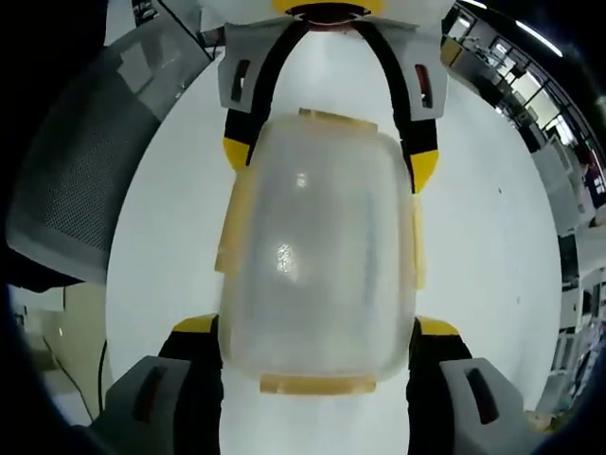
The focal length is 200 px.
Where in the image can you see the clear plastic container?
(317, 246)

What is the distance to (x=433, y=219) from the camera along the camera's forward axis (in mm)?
203

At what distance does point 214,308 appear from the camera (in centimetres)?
15.3

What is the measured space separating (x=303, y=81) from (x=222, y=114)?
137 mm

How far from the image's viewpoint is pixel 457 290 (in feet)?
0.595

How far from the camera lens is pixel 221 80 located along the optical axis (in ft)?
0.273

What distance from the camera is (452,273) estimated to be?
186 millimetres

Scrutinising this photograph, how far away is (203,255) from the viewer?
0.531ft

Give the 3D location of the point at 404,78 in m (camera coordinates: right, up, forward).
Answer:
(0.047, 0.075, 0.070)

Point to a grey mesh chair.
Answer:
(77,171)

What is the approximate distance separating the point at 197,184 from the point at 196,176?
10 millimetres

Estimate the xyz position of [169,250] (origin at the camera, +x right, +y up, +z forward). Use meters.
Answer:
(-0.136, -0.019, 0.158)

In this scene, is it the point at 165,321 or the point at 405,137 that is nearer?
the point at 405,137

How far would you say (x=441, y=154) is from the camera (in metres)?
0.243

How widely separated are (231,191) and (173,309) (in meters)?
0.127

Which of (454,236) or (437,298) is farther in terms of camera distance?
(454,236)

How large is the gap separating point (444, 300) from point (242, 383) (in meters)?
0.220

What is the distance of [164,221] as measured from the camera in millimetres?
165
